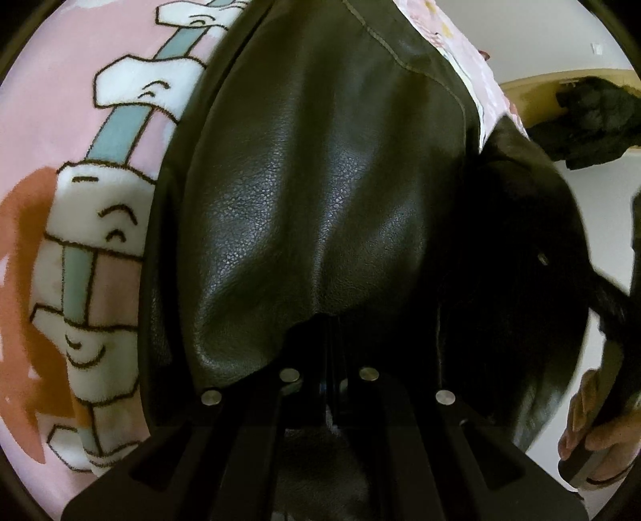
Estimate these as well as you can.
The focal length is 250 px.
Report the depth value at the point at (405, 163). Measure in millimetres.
Approximately 119 millimetres.
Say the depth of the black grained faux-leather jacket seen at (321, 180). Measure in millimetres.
Estimated at 102 millimetres.
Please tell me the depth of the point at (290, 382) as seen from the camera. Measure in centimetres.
The camera is 7.9 centimetres from the point at (290, 382).
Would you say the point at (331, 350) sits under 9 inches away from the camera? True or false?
true
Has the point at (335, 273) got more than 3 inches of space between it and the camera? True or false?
true
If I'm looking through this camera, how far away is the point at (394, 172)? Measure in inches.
I'd estimate 4.6 inches.
